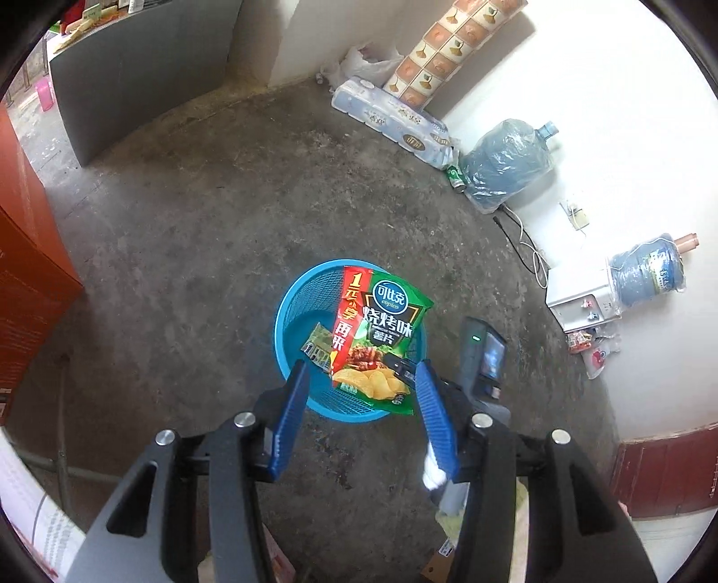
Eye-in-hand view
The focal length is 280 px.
what is distance between the green can located at 456,175 and pixel 532,239
Use cm. -> 58.8 cm.
Work out how far the white dispenser located at 584,296 is from the camera's viewpoint. Use cm. -> 93.1 cm.
Estimate the distance between the camera and pixel 397,274. Use cm. -> 75.1 cm.
